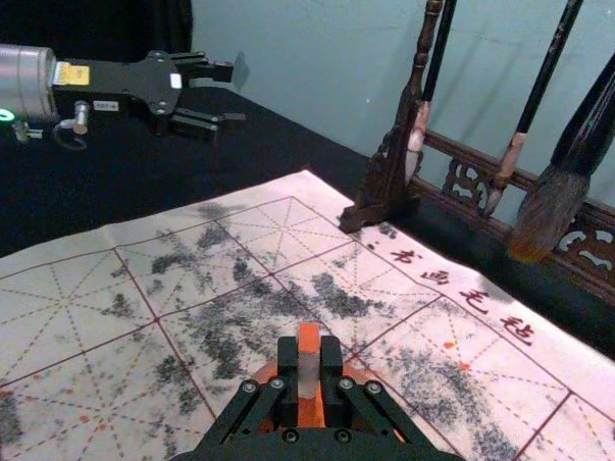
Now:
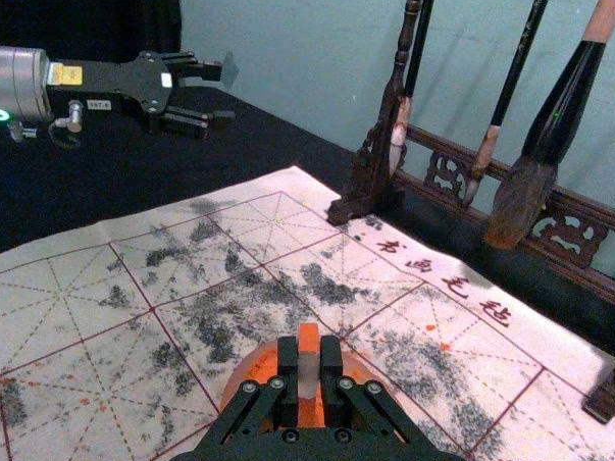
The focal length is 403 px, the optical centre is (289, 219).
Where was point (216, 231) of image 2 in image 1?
[225, 237]
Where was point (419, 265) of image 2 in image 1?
[436, 277]
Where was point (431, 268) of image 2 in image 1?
[449, 281]
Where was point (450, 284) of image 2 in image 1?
[468, 297]
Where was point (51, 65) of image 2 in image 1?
[57, 65]
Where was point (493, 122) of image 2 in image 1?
[518, 129]
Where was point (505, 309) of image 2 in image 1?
[527, 326]
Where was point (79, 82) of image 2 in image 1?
[85, 82]
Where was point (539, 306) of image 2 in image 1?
[563, 324]
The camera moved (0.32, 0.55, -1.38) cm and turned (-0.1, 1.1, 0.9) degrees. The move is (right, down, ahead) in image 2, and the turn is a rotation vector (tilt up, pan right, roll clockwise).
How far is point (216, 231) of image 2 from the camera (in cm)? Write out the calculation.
Same point in image 1: (225, 237)
Lens distortion: small
With the camera's turn undone = (225, 237) rotated by (0.1, -1.1, -0.9) degrees = (217, 237)
Disparity in y = 237 - 231 = 6 px, too small to triangulate
Depth ≈ 39.1 cm
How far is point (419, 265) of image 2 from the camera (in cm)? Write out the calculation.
Same point in image 1: (436, 277)
Lens distortion: small
With the camera's turn undone = (436, 277) rotated by (0.1, -1.1, -0.9) degrees = (428, 274)
Disparity in x = 428 - 419 = 9 px, too small to triangulate
Depth ≈ 36.0 cm
